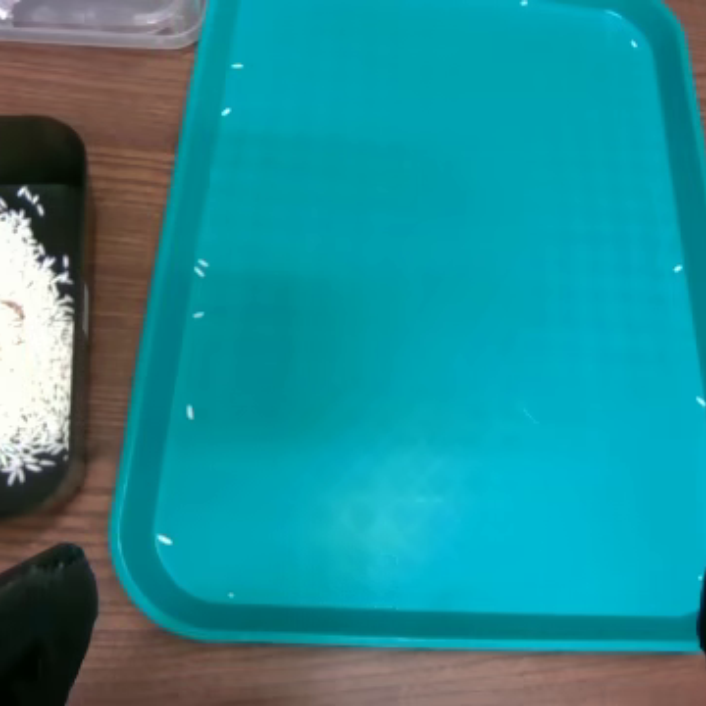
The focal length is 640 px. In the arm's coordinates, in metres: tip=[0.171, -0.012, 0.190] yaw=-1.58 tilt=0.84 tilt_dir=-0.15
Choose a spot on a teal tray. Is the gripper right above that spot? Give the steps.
Teal tray: at (440, 467)
Spot straight below the gripper: (325, 594)
Gap right in the image ≈ 0.051 m
Gap up in the image ≈ 0.058 m
Image right, in the arm's axes = (cos(yaw), sin(yaw)) = (cos(-1.58), sin(-1.58)) = (-0.009, -1.000)
Image up, in the arm's axes = (-sin(yaw), cos(yaw)) = (1.000, -0.009)
Move = gap right × image right + gap up × image up = 0.051 × (-0.009, -1.000) + 0.058 × (1.000, -0.009) = (0.058, -0.052) m
Goal = tip + move = (0.171, -0.012) + (0.058, -0.052) = (0.229, -0.064) m
Length of the move = √(0.058² + (-0.052)²) = 0.078 m
Lined up (within 0.02 m)? 0.078 ≥ 0.02, so no
